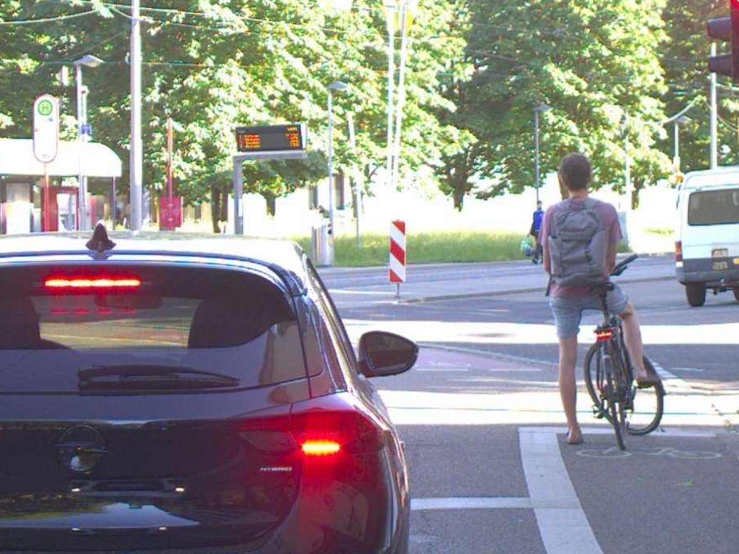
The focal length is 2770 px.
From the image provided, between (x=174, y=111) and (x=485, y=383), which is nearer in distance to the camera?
(x=485, y=383)

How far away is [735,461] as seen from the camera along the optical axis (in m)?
17.0

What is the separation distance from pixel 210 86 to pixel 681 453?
61.2 m

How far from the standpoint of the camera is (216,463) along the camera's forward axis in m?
6.93

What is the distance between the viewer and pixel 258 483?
273 inches

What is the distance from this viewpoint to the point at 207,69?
76355mm

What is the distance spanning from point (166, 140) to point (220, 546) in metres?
59.4

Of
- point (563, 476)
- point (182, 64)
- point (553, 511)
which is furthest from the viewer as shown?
point (182, 64)

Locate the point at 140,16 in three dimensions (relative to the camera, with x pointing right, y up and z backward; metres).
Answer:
(-6.16, 6.97, -74.25)

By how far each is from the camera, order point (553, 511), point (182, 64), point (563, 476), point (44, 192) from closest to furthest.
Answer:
point (553, 511) → point (563, 476) → point (44, 192) → point (182, 64)

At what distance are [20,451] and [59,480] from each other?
19cm

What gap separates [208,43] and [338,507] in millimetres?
68623

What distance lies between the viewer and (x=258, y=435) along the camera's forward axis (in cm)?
702

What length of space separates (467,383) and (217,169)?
52640 mm

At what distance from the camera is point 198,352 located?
7251mm

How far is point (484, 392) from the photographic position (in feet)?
75.0

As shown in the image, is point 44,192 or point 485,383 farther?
point 44,192

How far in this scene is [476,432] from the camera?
18.8 meters

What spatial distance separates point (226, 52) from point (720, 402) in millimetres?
54536

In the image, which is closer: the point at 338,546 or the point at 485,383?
the point at 338,546

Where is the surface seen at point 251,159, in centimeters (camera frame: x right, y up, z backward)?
(-324, 321, -7588)

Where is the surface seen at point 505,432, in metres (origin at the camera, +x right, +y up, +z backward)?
(0.93, -1.05, -18.88)

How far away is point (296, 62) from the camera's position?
77.2m
